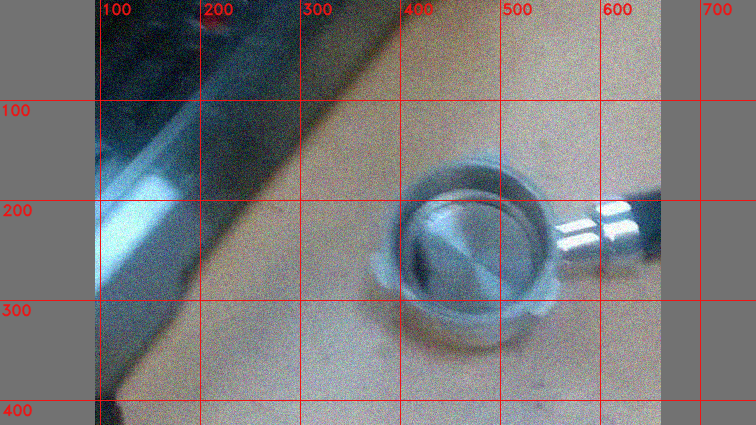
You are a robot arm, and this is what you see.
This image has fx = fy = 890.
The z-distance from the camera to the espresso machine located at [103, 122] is 29.6 cm.
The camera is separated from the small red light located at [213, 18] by 31.4 cm.
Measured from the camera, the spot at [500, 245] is 31.4 cm away.
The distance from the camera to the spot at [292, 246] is 33.5 cm.
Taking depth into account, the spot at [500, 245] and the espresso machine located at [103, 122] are 14.1 cm apart.
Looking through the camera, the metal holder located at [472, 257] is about 31.6 cm away.
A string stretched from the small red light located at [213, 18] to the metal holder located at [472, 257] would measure 12.3 cm.
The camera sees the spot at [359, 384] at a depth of 31.1 cm.
